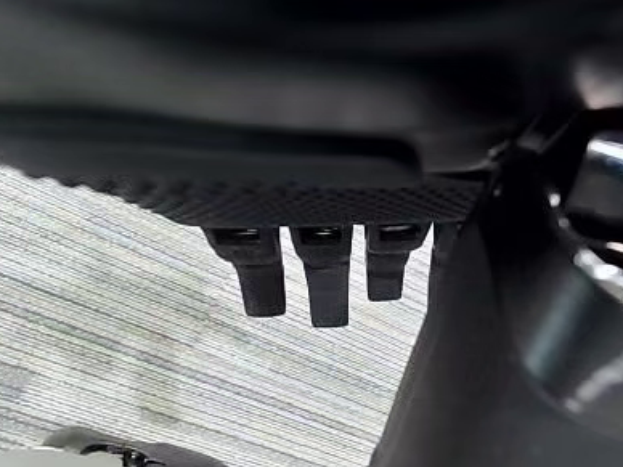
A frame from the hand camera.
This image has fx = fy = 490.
Prompt: I want to know how far the point at (468, 275) is from the camera. A rough figure will do. Use a full sentence.
Response: The estimated depth of the point at (468, 275) from the camera is 71 mm.

Prompt: does the point at (394, 445) exceed 140 mm in distance from the camera
Response: No

Prompt: Compute the norm of the vector from the point at (394, 445) to the point at (158, 302). A rough figure will do. Use a full sentence.
Response: The distance separating the point at (394, 445) and the point at (158, 302) is roughly 517 mm.

